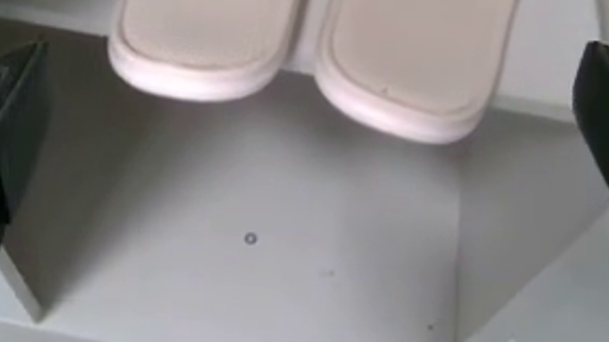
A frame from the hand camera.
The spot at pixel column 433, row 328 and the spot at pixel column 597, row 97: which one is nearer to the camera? The spot at pixel column 597, row 97.
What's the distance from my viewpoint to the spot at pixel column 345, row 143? 468 millimeters.
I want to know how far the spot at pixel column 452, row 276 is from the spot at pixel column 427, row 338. 41 millimeters.
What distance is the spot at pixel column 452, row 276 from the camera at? 439 millimeters.
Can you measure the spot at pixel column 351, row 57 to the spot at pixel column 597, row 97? 118 millimeters.
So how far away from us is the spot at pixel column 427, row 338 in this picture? 426 millimeters.
